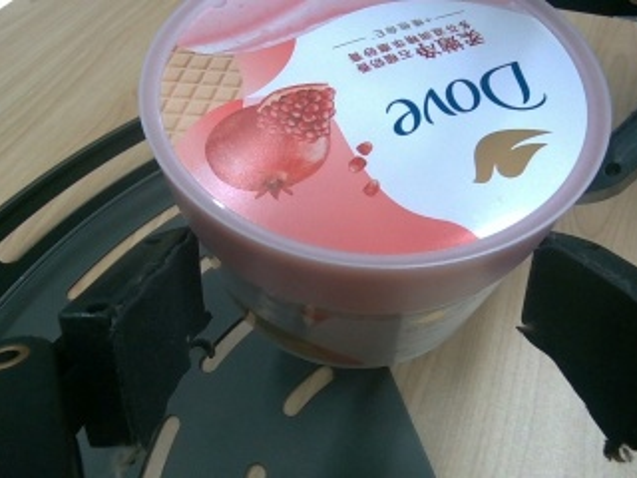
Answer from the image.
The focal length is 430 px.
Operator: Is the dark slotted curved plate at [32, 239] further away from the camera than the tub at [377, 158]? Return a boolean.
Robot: True
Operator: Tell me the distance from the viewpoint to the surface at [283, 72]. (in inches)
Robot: The depth is 3.2 in.
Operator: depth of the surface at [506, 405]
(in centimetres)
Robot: It's 17.1 cm away.
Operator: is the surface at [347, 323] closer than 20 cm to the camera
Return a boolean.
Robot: True
